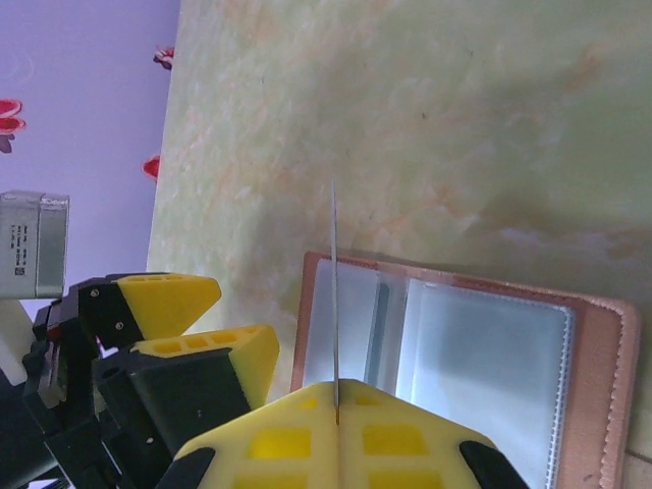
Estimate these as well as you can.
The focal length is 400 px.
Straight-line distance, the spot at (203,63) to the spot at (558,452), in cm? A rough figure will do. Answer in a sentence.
The direct distance between the spot at (203,63) and the spot at (558,452) works out to 47cm.

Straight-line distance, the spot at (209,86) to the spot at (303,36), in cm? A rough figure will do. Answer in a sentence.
The direct distance between the spot at (209,86) and the spot at (303,36) works out to 19cm.

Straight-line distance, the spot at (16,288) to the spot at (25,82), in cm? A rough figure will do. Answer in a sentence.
The direct distance between the spot at (16,288) and the spot at (25,82) works out to 53cm.

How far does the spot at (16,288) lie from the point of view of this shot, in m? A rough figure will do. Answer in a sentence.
From the viewpoint of this photo, the spot at (16,288) is 0.16m away.

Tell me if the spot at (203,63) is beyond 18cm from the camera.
yep

